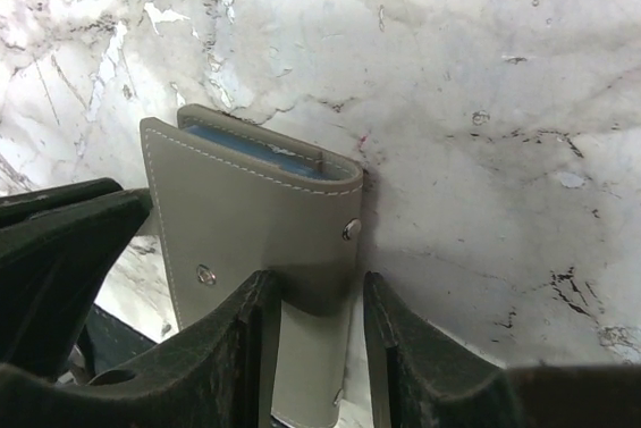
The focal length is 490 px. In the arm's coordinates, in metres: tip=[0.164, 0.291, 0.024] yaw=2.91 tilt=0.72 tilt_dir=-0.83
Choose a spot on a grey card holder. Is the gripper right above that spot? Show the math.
Grey card holder: pixel (255, 194)
Where the gripper would land: (320, 282)
Error right in the picture ≈ -0.016 m
Error up in the picture ≈ 0.028 m
Picture right, in the arm's axes = (cos(yaw), sin(yaw)) = (cos(2.91), sin(2.91)) = (-0.973, 0.230)
Picture up, in the arm's axes = (-sin(yaw), cos(yaw)) = (-0.230, -0.973)
Move = error right * picture right + error up * picture up = -0.016 * (-0.973, 0.230) + 0.028 * (-0.230, -0.973) = (0.009, -0.031) m
New position = tip + move = (0.164, 0.291) + (0.009, -0.031) = (0.173, 0.260) m
Length of the move = sqrt(0.009^2 + (-0.031)^2) = 0.032 m
Lined up (within 0.02 m)? 0.032 >= 0.02, so no
